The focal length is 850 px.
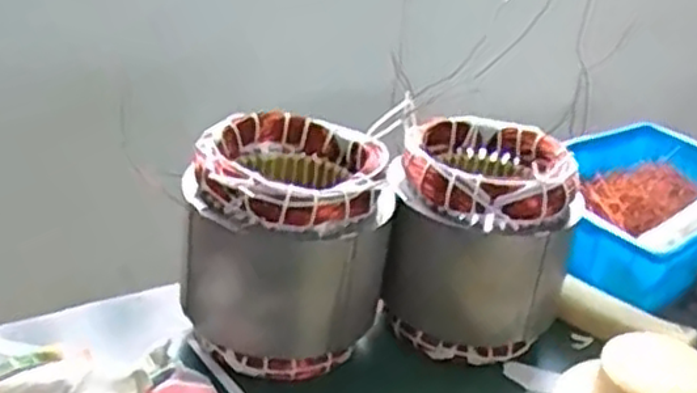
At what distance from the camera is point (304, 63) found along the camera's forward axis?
1.646m

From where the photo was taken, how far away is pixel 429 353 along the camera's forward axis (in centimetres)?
68.5

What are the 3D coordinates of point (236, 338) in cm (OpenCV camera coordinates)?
(-8.7, 11.1, 66.1)

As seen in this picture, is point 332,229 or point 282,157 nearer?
point 332,229

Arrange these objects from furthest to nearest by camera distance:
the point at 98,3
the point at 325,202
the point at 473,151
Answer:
the point at 98,3 → the point at 473,151 → the point at 325,202

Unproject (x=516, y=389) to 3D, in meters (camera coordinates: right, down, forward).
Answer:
(0.133, 0.153, 0.667)

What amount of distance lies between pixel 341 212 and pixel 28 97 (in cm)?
101.0

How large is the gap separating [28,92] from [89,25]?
6.57 inches

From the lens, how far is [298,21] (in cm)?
153.7

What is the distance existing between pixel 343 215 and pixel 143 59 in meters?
0.983

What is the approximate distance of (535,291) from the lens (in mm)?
657

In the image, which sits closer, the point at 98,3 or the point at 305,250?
the point at 305,250

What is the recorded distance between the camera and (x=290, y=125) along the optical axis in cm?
67.6

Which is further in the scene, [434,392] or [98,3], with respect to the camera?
[98,3]

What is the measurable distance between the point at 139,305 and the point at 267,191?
8.07 inches

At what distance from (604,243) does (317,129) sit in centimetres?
27.0

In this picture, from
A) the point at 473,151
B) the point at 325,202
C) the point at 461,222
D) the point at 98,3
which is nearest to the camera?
the point at 325,202

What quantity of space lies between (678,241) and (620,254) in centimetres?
7.6

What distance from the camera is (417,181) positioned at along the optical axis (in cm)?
64.6

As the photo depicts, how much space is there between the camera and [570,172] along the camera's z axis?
651mm

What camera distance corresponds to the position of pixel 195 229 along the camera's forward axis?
1.978 ft

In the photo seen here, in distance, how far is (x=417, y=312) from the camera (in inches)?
26.80

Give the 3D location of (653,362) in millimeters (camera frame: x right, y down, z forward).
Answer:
(181, 99, 499)
